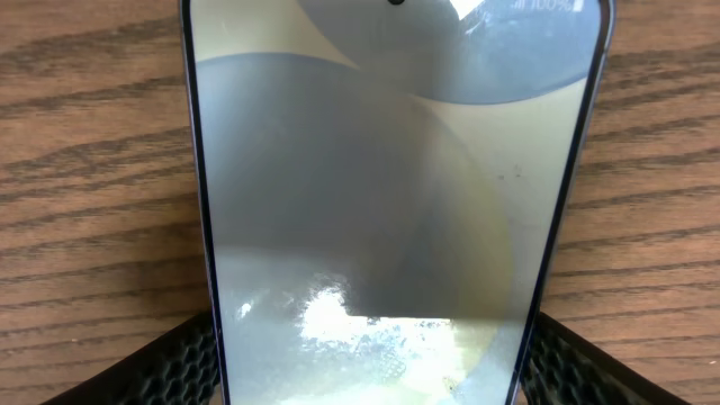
Q1. I wonder if the point at <376, 167> is further away from the camera than the point at <82, 305>. (Y/N)
A1. N.

Q2. In terms of distance to the camera, which is greater: the point at <71, 106> or the point at <77, 376>?
A2. The point at <77, 376>.

Q3. how far is the point at <48, 225> from the point at <82, 305> in real life
Answer in mm.
A3. About 23 mm.

Q4. Say which is more distant from the camera: the point at <282, 78> or the point at <48, 225>.
A4. The point at <48, 225>.

Q5. How far off is the point at <504, 100> from whoever took this picture, in mm?
A5. About 66 mm.

